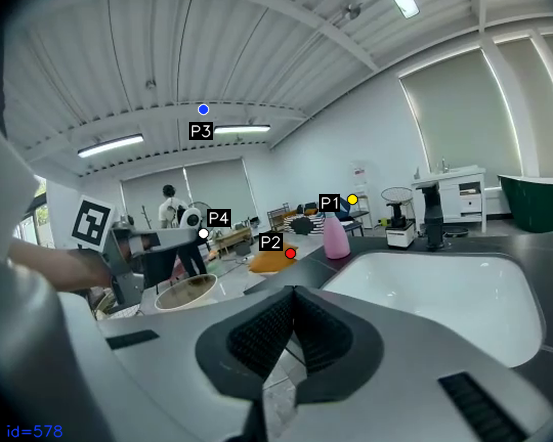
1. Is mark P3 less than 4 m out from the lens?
Yes
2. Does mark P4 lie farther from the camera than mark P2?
Yes
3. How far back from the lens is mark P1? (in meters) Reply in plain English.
Looks like 3.09 m.
